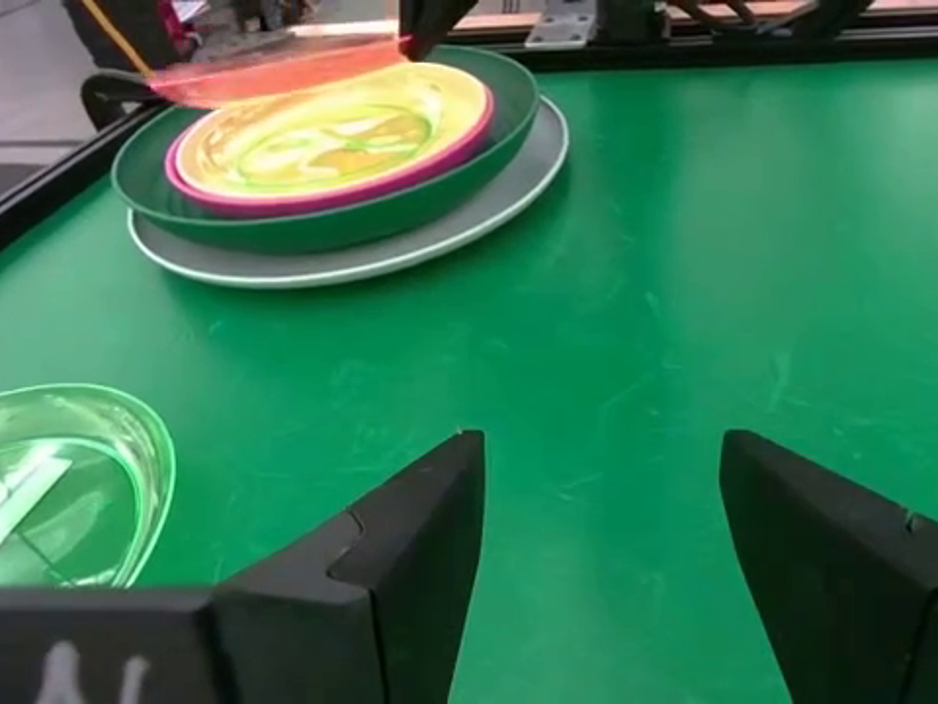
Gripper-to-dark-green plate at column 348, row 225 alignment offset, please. Jog 105mm to the left and 12mm up.
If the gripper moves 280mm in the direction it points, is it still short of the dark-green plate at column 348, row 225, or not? No
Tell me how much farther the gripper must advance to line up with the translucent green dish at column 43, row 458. Around 121mm forward.
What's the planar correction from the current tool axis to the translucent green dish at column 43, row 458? It's 208mm to the left and 65mm down in the gripper's frame.
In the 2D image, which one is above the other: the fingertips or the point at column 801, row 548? The fingertips appear above the point at column 801, row 548 in the 2D image.
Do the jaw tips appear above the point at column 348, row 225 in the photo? No.
